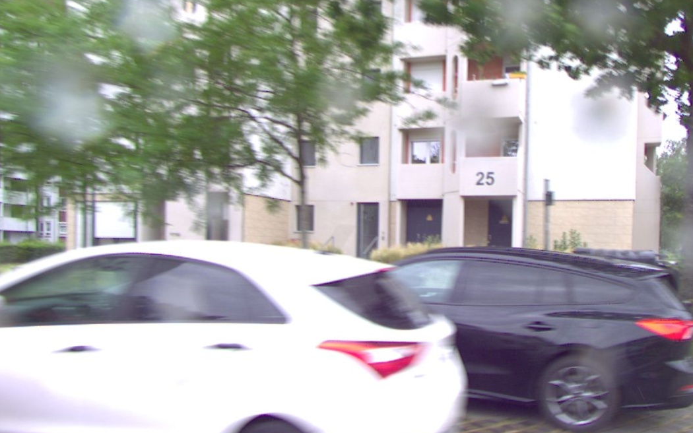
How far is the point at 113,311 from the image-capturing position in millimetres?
3795

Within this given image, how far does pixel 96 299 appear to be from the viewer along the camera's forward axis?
3904 millimetres

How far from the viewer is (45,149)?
11.4 metres

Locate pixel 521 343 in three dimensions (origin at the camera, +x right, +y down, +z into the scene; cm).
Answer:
(151, 105, 548)

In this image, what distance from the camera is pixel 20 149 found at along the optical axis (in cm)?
1313

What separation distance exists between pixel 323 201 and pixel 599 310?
22321mm

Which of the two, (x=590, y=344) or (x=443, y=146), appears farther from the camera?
(x=443, y=146)

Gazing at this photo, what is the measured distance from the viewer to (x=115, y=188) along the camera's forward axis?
1343 cm

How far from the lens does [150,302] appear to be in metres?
3.83

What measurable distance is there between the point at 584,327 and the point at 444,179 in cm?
1966

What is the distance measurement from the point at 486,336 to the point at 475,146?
2009cm

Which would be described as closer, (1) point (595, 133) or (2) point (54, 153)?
(2) point (54, 153)

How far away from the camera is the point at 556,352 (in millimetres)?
5601

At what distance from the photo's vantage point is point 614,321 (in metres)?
5.23

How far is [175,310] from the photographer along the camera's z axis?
12.3ft

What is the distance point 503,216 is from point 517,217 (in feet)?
6.80

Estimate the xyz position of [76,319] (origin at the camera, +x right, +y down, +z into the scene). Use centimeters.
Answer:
(-159, 59, 396)

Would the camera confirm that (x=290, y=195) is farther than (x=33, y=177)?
Yes

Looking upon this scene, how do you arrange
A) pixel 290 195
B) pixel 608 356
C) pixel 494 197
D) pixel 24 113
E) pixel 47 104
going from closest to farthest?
pixel 608 356
pixel 24 113
pixel 47 104
pixel 494 197
pixel 290 195

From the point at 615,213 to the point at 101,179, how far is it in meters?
18.2

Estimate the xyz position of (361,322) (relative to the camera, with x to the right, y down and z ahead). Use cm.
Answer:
(8, 54, 344)

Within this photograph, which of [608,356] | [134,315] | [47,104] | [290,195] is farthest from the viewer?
[290,195]

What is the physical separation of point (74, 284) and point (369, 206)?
24.4 m
